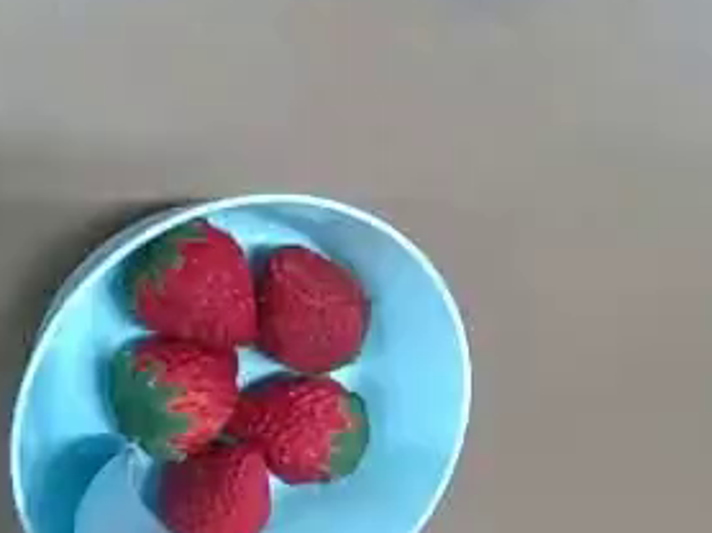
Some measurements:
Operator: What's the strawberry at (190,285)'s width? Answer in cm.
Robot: 3 centimeters.
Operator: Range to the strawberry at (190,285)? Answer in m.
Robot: 0.24 meters.
